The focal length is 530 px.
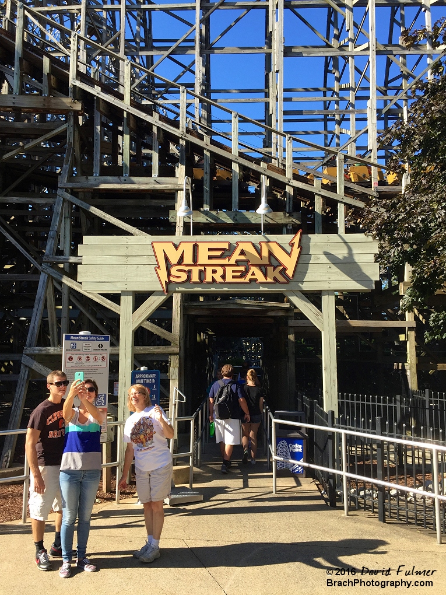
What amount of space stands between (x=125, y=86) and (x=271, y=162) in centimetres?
810

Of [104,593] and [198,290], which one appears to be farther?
[198,290]

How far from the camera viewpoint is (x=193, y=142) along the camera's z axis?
1263cm

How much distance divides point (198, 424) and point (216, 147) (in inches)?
255

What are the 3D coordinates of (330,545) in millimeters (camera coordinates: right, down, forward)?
(1081, 2481, 5297)

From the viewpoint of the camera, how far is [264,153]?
42.1ft

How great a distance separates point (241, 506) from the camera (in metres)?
6.75

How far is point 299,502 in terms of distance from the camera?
22.6 feet

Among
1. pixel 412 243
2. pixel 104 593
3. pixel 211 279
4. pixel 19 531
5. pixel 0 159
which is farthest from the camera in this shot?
pixel 0 159

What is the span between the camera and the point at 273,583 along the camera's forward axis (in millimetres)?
4434

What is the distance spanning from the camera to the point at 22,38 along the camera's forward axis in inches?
494

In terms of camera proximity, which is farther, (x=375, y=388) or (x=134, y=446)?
(x=375, y=388)

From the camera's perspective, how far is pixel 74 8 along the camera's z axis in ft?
65.2

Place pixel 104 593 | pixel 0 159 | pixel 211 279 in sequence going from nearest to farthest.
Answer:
pixel 104 593
pixel 211 279
pixel 0 159

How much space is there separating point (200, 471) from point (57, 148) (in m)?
9.75

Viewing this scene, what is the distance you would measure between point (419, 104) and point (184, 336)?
777cm

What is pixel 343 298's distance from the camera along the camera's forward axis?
19000mm

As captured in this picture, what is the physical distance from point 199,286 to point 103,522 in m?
3.58

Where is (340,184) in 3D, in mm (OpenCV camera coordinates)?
(2319, -2244, 10453)

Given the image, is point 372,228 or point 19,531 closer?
point 19,531

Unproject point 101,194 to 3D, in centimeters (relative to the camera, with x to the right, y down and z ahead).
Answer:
(-356, -302, 1550)

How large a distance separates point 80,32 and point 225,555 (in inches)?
794

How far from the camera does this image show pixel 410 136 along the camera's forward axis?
10242 millimetres
